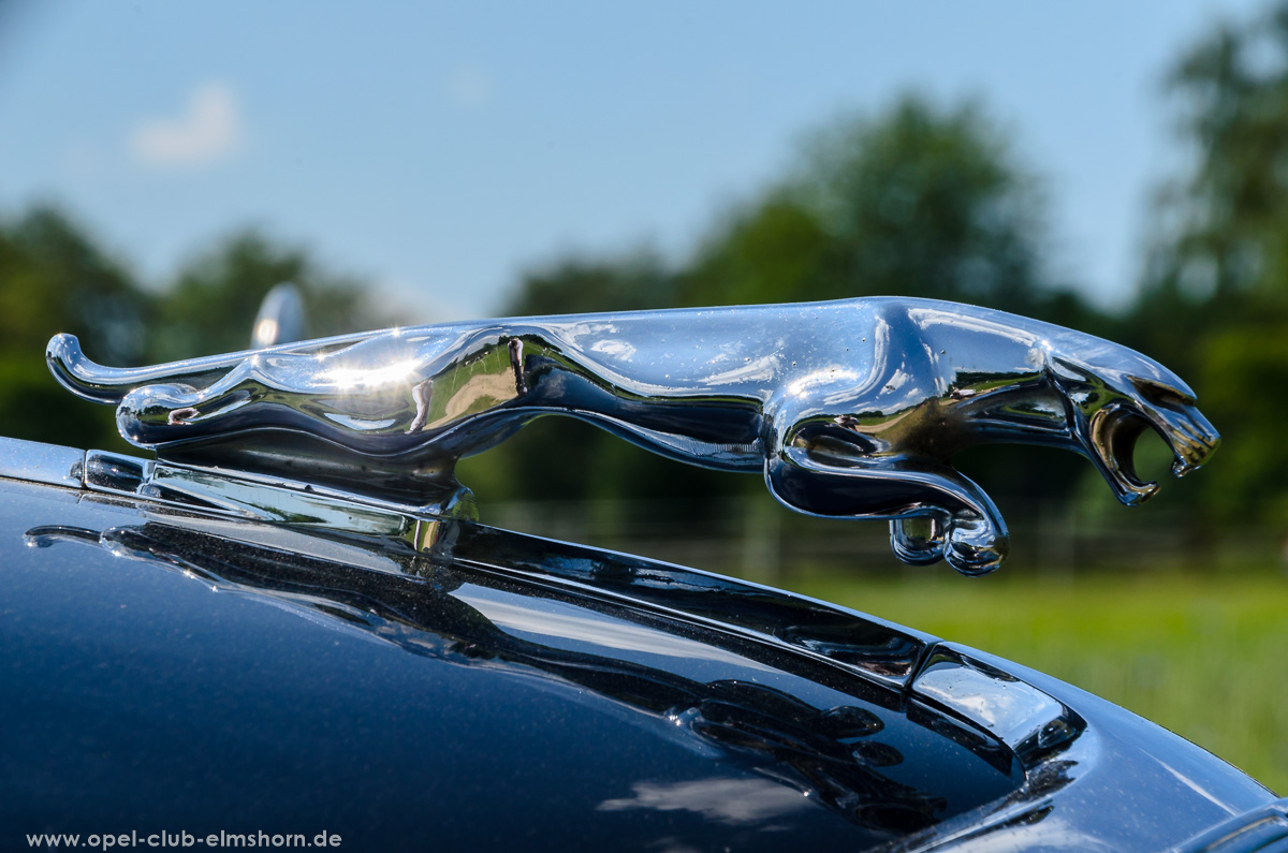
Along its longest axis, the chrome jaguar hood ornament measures 190 mm.
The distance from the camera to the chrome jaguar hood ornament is 291 mm.
